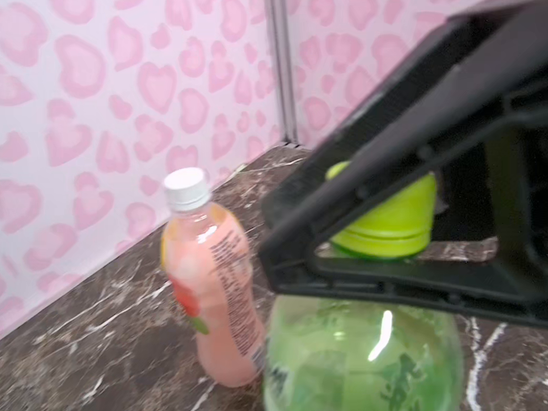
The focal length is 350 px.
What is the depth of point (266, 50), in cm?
74.1
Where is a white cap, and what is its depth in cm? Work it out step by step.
Position in the image: (187, 188)
Edge pixels: (166, 196), (207, 182)
Size in pixels = √((207 − 166)² + (196 − 182)²) = 43 px
Physical size ≈ 3.0 cm
Depth = focal length × physical size / size in pixels = 350 × 3.0 / 43 = 24.4 cm
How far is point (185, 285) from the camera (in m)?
0.265
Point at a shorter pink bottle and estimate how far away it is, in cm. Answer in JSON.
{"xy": [215, 298], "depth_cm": 27.5}
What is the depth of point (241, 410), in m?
0.337
